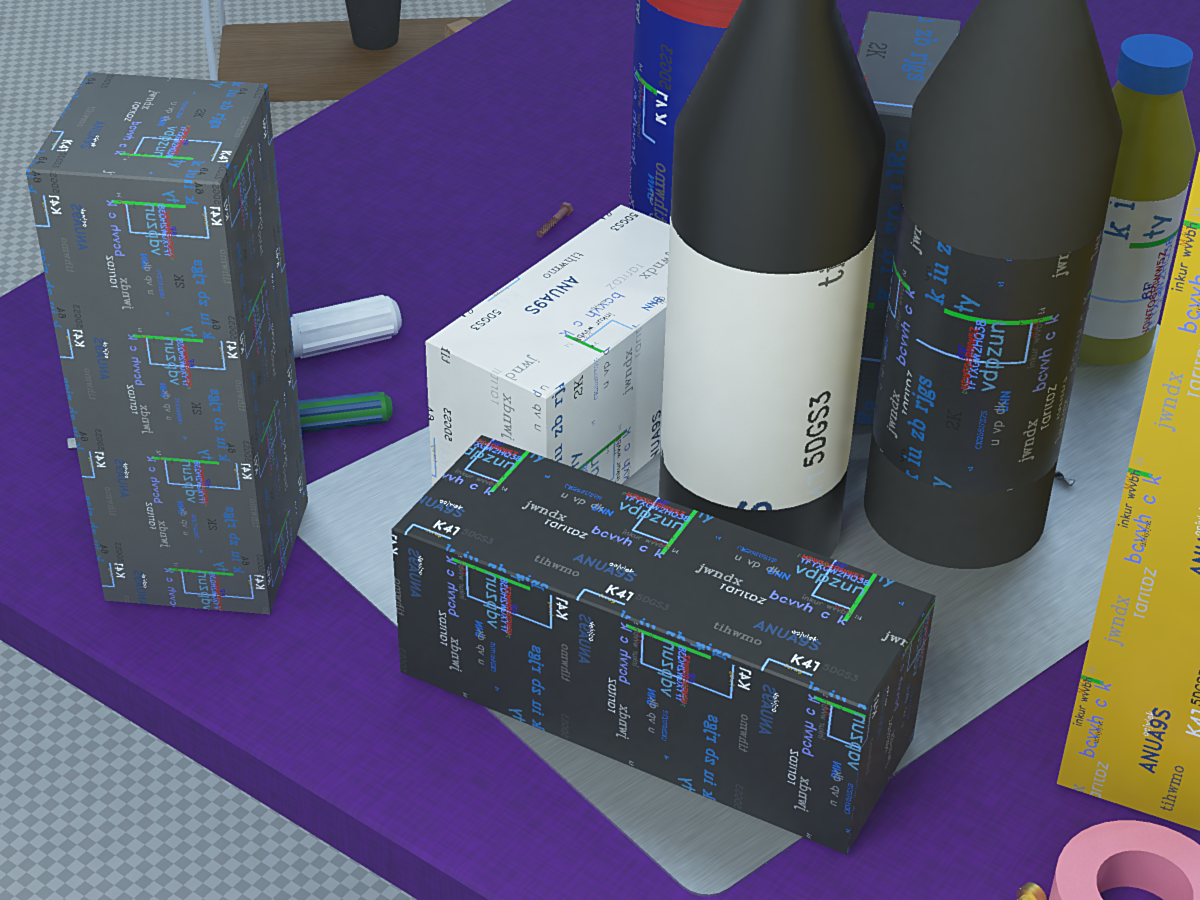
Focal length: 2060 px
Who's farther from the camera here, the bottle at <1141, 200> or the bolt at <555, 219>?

The bolt.

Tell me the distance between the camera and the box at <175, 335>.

72.6 centimeters.

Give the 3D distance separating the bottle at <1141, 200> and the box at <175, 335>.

42.4 centimeters.

